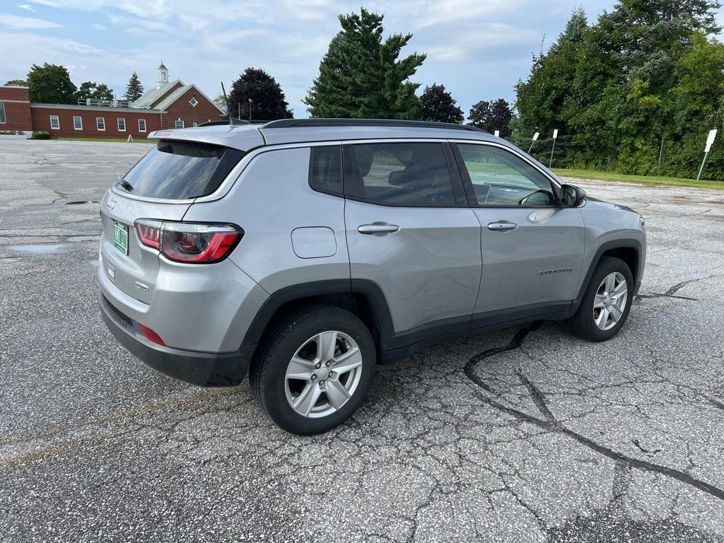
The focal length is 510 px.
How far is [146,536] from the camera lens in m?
2.21

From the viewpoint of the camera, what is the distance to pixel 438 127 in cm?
351

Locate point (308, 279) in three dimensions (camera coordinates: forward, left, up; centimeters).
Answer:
(270, 28, -4)

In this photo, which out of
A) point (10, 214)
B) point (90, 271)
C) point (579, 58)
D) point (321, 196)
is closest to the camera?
point (321, 196)

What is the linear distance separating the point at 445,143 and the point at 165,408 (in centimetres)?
251

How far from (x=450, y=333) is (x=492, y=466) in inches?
38.4

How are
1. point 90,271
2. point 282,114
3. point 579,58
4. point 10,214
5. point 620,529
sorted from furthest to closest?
point 282,114, point 579,58, point 10,214, point 90,271, point 620,529

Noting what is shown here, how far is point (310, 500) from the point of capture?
2.45m

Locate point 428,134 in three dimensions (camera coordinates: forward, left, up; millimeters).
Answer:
(3389, -440, 911)

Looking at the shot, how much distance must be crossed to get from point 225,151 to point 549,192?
2.41m

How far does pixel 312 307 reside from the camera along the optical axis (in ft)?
9.30

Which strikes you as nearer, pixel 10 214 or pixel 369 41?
pixel 10 214

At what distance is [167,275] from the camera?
253 centimetres

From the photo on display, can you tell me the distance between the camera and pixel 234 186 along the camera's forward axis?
8.51ft

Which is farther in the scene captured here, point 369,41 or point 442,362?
point 369,41

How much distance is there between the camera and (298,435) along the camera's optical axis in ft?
9.64

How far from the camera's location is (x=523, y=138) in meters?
39.1

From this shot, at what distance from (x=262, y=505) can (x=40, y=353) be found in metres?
2.54

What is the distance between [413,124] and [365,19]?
132 ft

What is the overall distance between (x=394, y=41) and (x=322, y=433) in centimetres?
3863

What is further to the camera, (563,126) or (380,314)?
(563,126)

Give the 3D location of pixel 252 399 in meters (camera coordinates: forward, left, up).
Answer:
(3.35, 0.72, -0.84)

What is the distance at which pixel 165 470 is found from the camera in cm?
264
